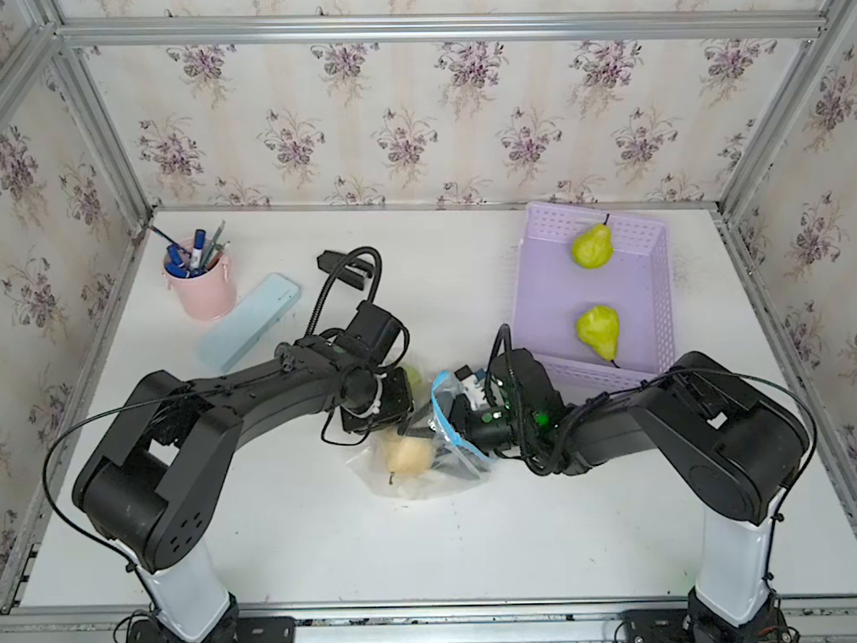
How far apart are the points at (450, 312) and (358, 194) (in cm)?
33.2
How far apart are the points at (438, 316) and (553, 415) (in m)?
0.349
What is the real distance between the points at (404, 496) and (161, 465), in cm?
41.5
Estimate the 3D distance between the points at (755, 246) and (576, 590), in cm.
76.8
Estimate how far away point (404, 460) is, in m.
0.832
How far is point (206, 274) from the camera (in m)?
0.980
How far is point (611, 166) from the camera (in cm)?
121.3
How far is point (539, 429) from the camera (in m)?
0.775
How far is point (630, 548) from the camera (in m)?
0.828
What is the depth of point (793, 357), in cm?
107.8
